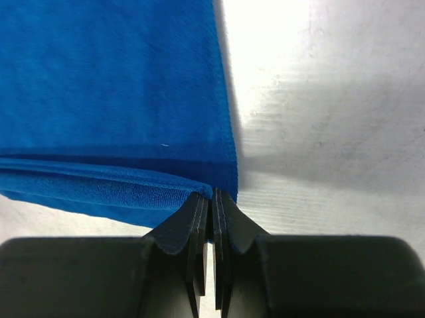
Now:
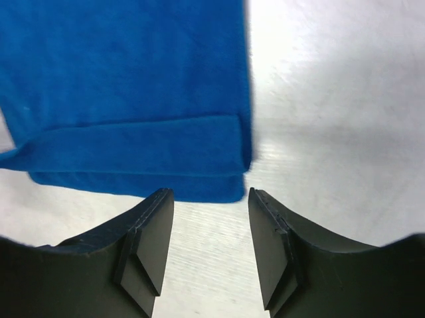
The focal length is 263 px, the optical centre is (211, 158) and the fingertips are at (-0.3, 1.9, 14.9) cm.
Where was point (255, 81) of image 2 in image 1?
[237, 98]
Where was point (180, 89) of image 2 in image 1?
[140, 108]
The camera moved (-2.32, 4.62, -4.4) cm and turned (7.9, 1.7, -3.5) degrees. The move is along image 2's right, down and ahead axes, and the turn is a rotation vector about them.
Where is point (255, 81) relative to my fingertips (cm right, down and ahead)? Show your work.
In image 1: (237, 98)
Lens distortion: small
Without the rotation = (237, 98) rotated by (-7.9, -1.7, 3.5) degrees = (231, 137)
Parallax in y = 137 - 81 = 56 px
Pixels from centre = 137 - 158 = -21 px
Depth = (focal length * move down - pixels from centre * move ahead) / parallax = (263 * 4.62 - (-21) * (-4.4)) / 56 = (1215.06 - 92.4) / 56 = 1122.66 / 56 = 20.0 cm
Right of the camera = (x - centre x) * depth / focal length = (255 - 211) * 20.0 / 263 = 3.3 cm
Down from the camera = (y - centre y) * depth / focal length = (81 - 158) * 20.0 / 263 = -5.9 cm
From the fingertips = (right, down, depth) - fingertips = (3.3, -5.9, 20.0) - (-0.3, 1.9, 14.9) = (3.6, -7.8, 5.1) cm
Between the fingers? no
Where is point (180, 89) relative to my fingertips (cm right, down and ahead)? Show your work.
In image 1: (140, 108)
Lens distortion: small
Without the rotation = (140, 108) rotated by (-7.9, -1.7, 3.5) degrees = (135, 140)
Parallax in y = 140 - 89 = 51 px
Pixels from centre = 140 - 158 = -18 px
Depth = (focal length * move down - pixels from centre * move ahead) / parallax = (263 * 4.62 - (-18) * (-4.4)) / 51 = (1215.06 - 79.2) / 51 = 1135.86 / 51 = 22.3 cm
Right of the camera = (x - centre x) * depth / focal length = (180 - 211) * 22.3 / 263 = -2.6 cm
Down from the camera = (y - centre y) * depth / focal length = (89 - 158) * 22.3 / 263 = -5.9 cm
From the fingertips = (right, down, depth) - fingertips = (-2.6, -5.9, 22.3) - (-0.3, 1.9, 14.9) = (-2.3, -7.8, 7.4) cm
Between the fingers? no
